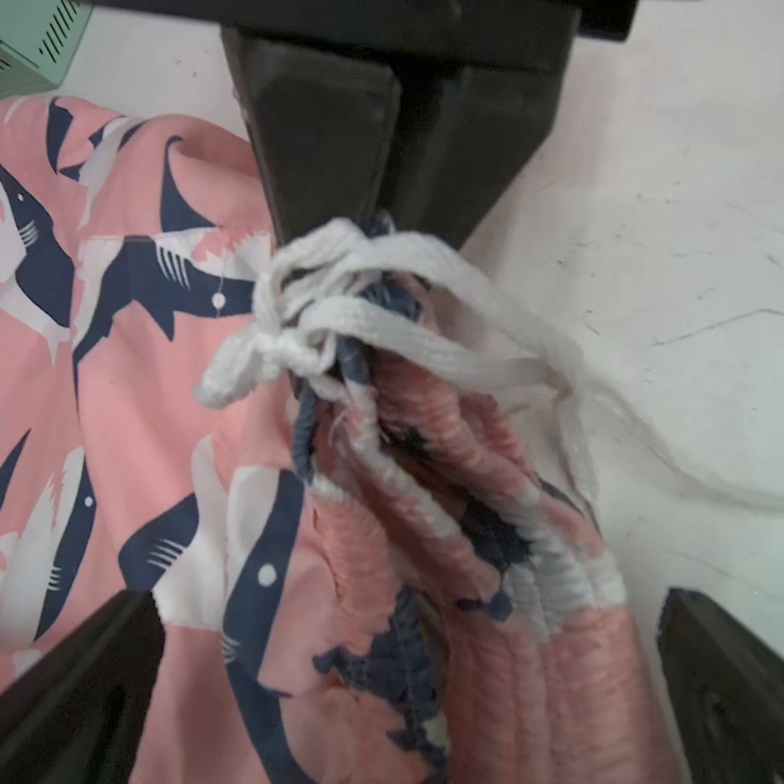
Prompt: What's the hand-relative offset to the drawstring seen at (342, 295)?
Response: 1.0 cm left; 5.2 cm up; 1.8 cm forward

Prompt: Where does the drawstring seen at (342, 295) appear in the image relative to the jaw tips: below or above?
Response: above

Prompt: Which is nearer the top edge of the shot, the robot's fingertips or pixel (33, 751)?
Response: the robot's fingertips

